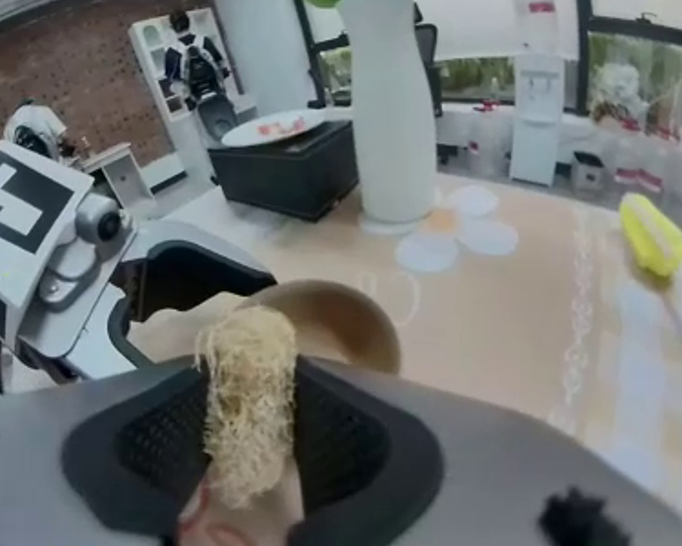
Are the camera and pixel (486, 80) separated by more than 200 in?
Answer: nope
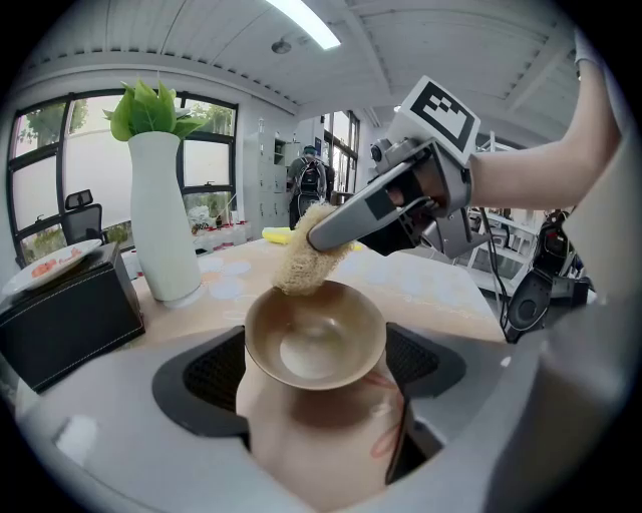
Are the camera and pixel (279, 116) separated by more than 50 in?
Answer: yep
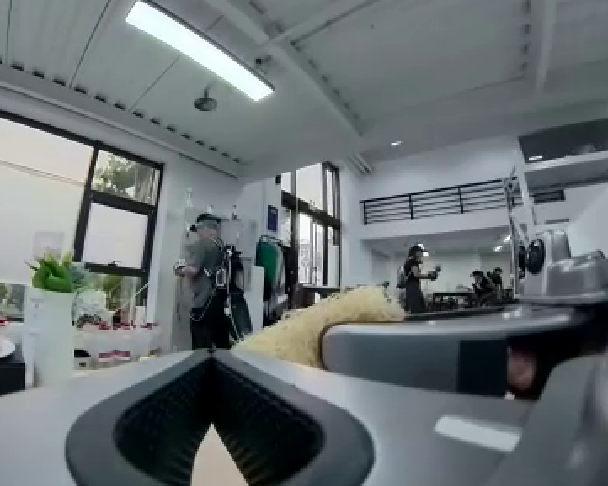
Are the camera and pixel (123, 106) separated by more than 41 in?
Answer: yep
